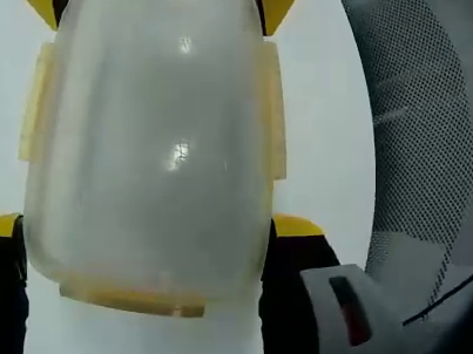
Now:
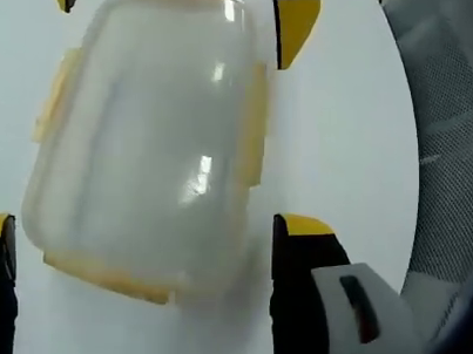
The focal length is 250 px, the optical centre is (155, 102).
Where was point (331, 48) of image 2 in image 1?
hidden
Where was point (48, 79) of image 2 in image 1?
out of view
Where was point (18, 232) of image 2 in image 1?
out of view
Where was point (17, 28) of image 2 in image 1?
out of view
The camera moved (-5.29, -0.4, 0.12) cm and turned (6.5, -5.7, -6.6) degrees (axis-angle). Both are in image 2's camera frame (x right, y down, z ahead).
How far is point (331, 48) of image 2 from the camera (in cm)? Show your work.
In image 1: hidden, so can't triangulate
Depth ≈ 19.7 cm
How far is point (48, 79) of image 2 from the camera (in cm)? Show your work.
In image 1: out of view, so can't triangulate
Depth ≈ 23.8 cm
